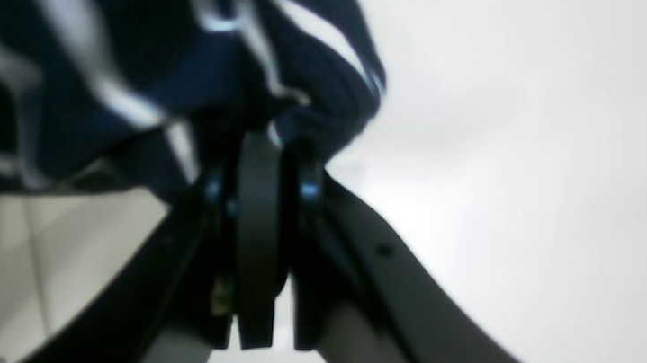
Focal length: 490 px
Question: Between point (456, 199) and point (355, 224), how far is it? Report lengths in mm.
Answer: Around 66 millimetres.

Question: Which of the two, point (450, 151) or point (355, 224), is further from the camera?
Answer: Point (450, 151).

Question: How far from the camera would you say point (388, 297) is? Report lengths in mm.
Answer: Roughly 71 millimetres from the viewpoint.

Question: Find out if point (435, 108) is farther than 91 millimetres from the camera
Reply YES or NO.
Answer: YES.

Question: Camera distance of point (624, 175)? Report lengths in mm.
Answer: Looks like 150 millimetres.

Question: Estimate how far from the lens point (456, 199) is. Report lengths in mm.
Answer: The camera is 147 millimetres from point (456, 199).

